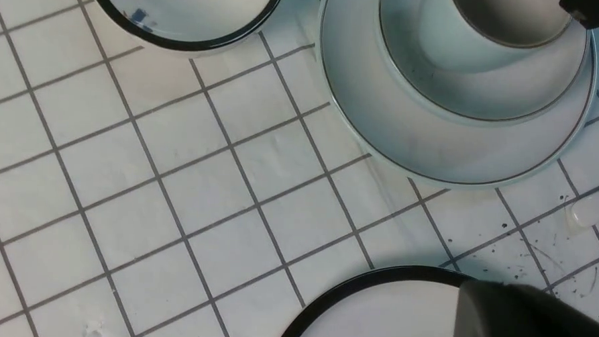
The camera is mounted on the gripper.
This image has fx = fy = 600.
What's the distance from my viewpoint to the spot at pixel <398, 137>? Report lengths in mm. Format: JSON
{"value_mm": 373}
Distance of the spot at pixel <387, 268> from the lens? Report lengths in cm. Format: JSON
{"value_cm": 34.8}
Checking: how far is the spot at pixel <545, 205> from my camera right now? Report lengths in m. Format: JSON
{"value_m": 0.393}
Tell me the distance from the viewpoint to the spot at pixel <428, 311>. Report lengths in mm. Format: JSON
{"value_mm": 361}
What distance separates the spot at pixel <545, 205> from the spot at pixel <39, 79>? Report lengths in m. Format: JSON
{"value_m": 0.322}
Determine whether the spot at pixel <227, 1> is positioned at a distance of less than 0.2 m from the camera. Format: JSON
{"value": false}
